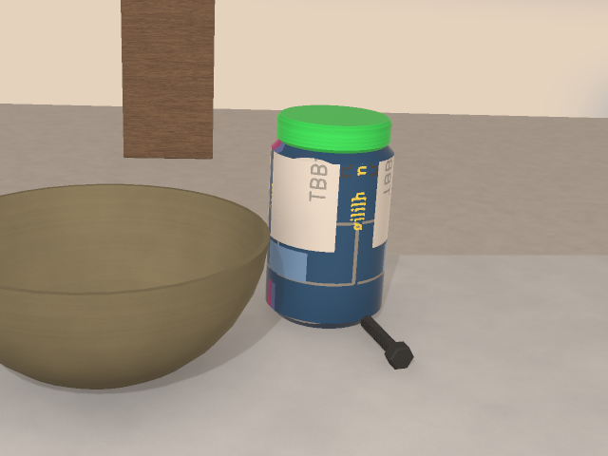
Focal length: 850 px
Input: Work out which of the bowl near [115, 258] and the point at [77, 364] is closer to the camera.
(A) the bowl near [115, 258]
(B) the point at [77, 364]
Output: B
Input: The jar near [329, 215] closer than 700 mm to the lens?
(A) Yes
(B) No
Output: A
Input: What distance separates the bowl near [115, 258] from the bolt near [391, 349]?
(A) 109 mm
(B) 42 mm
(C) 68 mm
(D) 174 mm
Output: D
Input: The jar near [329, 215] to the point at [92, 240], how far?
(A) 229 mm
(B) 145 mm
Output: B
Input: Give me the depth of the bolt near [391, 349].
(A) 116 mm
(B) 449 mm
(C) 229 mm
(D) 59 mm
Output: B
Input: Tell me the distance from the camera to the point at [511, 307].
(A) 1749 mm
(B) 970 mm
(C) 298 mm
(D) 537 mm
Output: D
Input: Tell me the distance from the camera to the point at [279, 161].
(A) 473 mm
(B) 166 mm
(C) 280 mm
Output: A
